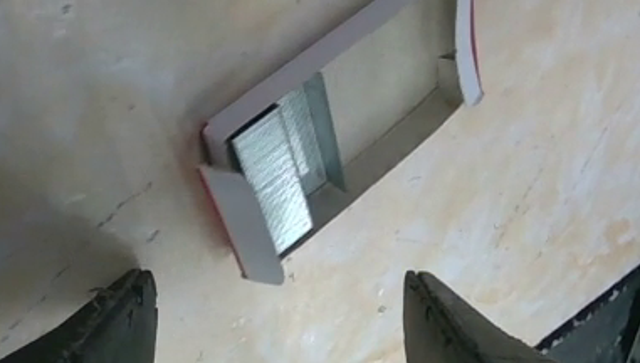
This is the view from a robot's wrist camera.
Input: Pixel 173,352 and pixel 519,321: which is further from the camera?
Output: Pixel 519,321 is the farther one.
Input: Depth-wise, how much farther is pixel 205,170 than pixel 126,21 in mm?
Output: Pixel 205,170 is 24 mm farther back.
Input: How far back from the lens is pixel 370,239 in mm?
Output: I'd estimate 203 mm.
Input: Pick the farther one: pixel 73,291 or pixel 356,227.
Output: Pixel 356,227 is further away.
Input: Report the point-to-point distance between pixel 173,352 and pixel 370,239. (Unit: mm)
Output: Roughly 65 mm in a straight line.
